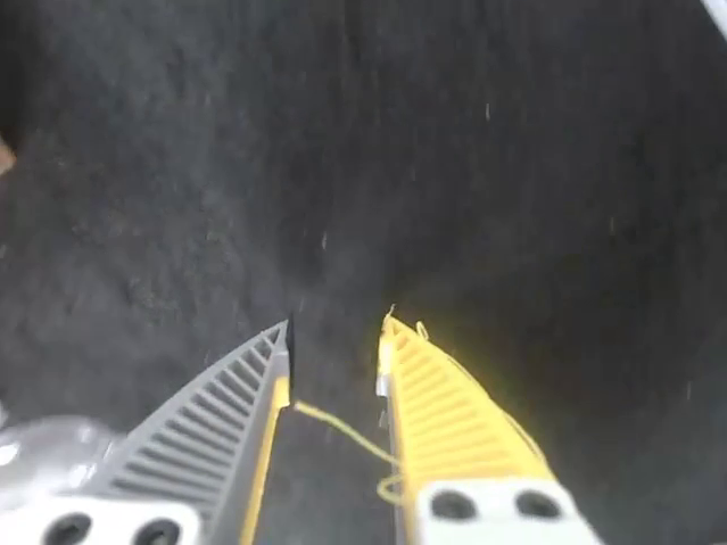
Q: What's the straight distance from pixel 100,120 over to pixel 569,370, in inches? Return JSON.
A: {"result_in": 5.4}
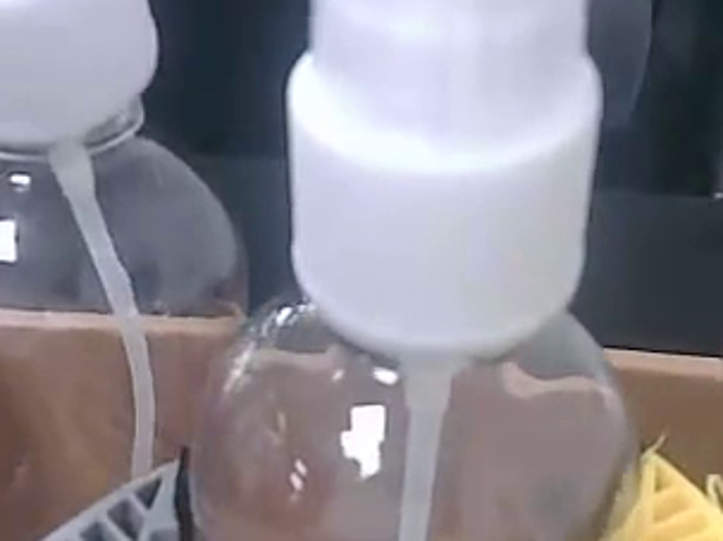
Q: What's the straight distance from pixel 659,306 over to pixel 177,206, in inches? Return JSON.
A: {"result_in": 7.4}
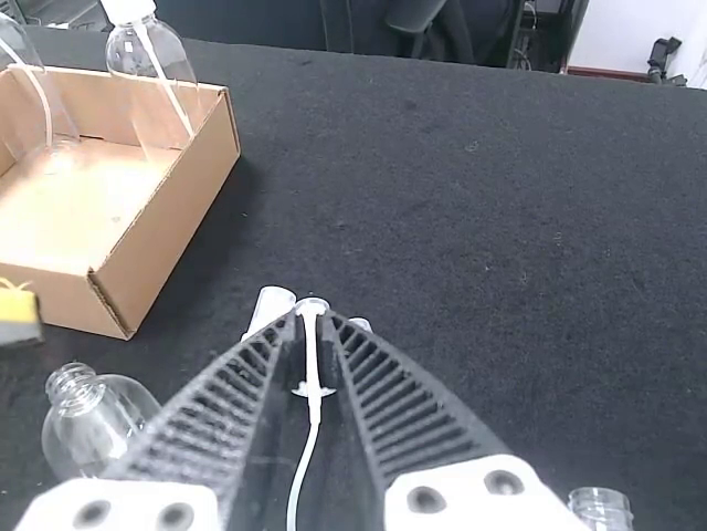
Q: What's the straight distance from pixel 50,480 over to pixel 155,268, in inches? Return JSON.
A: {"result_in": 4.0}
